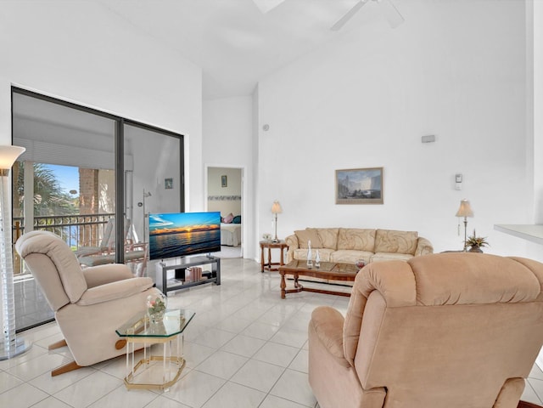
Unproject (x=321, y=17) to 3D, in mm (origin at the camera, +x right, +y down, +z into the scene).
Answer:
(870, -3208, 4941)

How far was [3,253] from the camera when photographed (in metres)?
2.60

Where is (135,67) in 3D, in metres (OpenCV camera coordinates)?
(-1.97, -1.97, 4.16)

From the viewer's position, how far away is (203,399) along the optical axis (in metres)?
1.93

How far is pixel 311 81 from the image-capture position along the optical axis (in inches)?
233

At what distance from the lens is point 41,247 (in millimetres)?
2043

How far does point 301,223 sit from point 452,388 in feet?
15.7

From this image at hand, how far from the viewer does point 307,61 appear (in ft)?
19.6

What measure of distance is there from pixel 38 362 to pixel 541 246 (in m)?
4.25

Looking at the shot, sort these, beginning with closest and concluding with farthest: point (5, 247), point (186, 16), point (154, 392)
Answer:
point (154, 392), point (5, 247), point (186, 16)

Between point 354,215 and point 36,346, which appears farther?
point 354,215

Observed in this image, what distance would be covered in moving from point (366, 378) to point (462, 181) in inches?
185

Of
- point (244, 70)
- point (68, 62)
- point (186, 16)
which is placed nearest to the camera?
point (68, 62)

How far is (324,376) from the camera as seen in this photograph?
166cm

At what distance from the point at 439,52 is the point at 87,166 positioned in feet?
19.1

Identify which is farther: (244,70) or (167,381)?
(244,70)

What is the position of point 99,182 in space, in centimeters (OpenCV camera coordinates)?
(-228, -29, 381)

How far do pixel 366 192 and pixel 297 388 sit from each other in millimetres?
4106

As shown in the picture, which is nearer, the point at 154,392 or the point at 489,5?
the point at 154,392

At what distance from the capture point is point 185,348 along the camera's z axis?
2615 mm

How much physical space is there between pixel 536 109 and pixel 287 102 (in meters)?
4.33

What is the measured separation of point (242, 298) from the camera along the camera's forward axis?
399 centimetres

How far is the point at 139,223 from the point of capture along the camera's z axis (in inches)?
174
